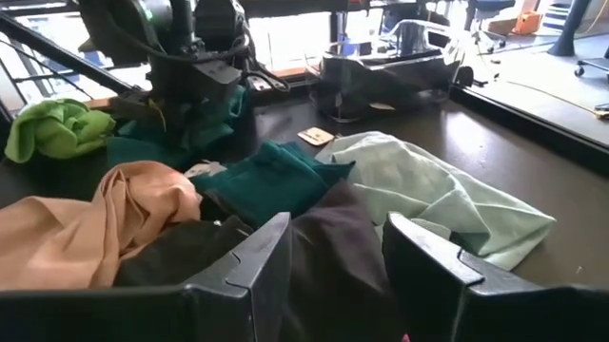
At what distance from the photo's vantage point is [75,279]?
0.21 meters

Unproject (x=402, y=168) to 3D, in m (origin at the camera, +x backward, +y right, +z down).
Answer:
(-0.316, 0.094, -0.004)

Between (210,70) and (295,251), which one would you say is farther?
(210,70)

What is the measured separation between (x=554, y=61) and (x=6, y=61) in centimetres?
504.7

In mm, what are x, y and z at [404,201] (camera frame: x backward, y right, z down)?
(-274, 84, 26)

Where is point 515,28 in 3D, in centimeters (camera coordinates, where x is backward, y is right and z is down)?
(-359.1, 239.8, -168.1)

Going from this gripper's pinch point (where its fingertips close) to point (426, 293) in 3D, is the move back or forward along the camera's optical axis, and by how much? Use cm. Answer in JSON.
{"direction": "back", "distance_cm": 3.6}

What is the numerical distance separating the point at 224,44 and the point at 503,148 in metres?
0.44

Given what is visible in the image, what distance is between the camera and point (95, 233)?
24.9 centimetres

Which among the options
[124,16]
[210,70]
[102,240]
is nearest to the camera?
[102,240]

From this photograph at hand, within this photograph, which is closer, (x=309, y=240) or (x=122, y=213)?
(x=309, y=240)

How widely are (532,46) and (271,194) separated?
429.0 cm

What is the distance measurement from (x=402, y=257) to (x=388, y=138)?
27.6cm

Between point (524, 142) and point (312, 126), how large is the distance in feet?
0.98

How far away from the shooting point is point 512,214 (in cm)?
27.7

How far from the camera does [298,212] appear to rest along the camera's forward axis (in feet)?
0.94

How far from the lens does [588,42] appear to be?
326.8 centimetres

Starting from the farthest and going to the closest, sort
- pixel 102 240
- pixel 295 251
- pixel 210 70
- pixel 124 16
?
pixel 210 70 → pixel 124 16 → pixel 102 240 → pixel 295 251

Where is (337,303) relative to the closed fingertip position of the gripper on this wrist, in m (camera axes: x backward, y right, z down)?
(-0.057, 0.004, 0.052)

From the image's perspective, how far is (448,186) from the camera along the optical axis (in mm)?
287

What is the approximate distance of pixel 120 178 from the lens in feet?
0.95

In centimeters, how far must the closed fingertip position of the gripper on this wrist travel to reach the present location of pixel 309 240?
9.5

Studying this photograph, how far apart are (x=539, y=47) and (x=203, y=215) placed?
434.5cm

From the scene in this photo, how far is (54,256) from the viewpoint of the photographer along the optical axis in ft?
0.77

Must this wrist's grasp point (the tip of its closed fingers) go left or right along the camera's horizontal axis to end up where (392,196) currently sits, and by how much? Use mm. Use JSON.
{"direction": "right", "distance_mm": 63}

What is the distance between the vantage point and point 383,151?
0.33 meters

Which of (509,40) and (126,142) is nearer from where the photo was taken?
(126,142)
